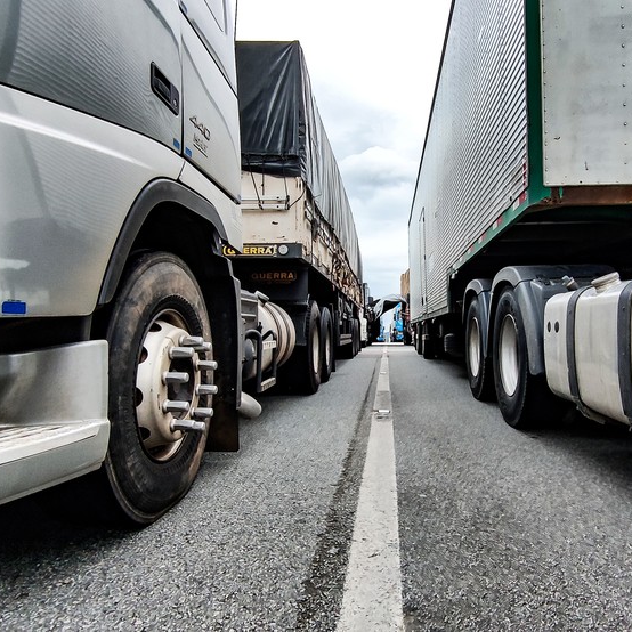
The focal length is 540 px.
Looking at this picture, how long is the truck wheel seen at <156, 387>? approx. 3.5 feet
